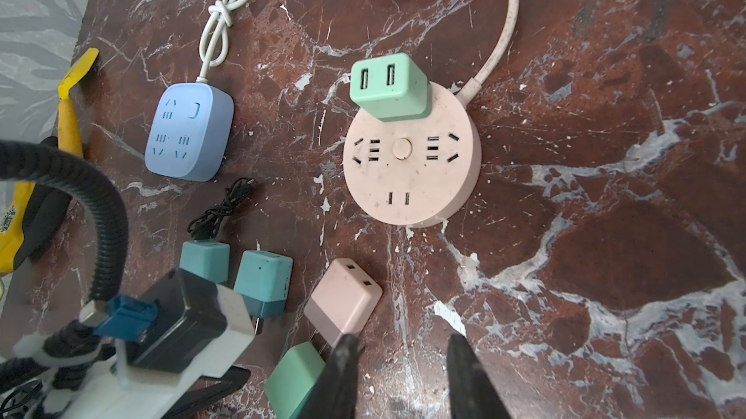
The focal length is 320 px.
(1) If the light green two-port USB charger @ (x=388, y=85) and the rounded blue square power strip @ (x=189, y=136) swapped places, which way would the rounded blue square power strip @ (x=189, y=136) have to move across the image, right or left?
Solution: Right.
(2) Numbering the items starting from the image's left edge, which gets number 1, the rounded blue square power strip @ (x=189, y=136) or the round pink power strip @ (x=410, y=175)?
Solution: The rounded blue square power strip.
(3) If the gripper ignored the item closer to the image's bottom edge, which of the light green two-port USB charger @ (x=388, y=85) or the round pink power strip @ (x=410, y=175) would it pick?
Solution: The light green two-port USB charger.
